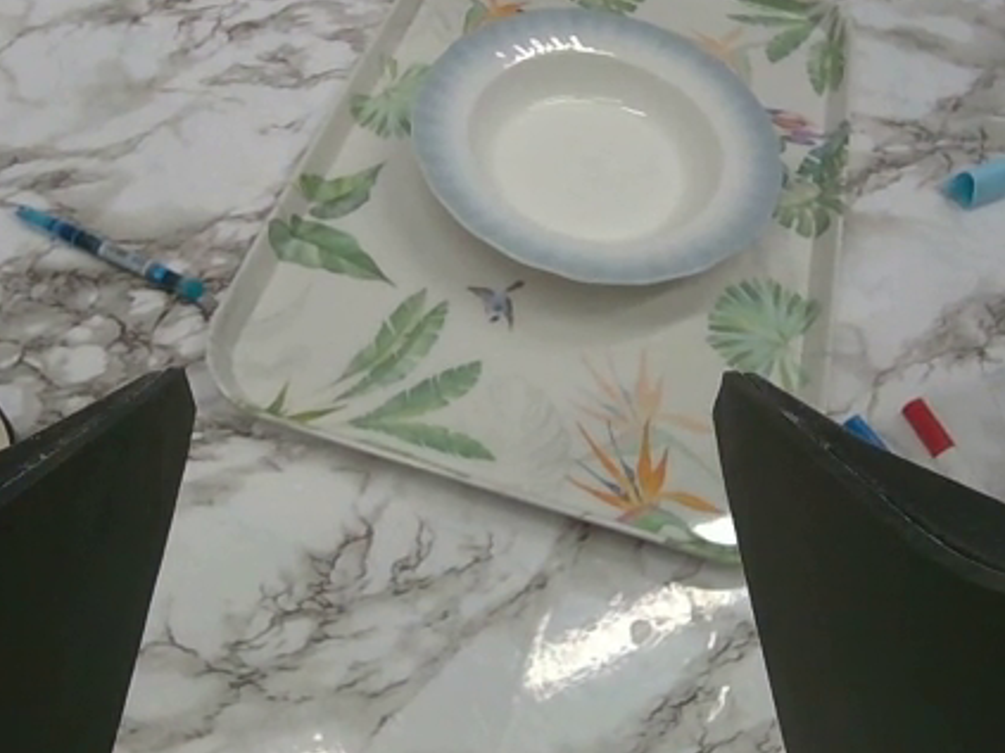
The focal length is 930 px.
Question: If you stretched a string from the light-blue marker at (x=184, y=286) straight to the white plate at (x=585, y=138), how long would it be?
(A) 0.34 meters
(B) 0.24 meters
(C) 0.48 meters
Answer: B

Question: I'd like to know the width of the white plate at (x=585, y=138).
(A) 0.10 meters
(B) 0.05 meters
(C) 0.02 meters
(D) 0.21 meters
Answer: D

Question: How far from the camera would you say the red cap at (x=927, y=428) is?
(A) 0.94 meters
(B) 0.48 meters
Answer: B

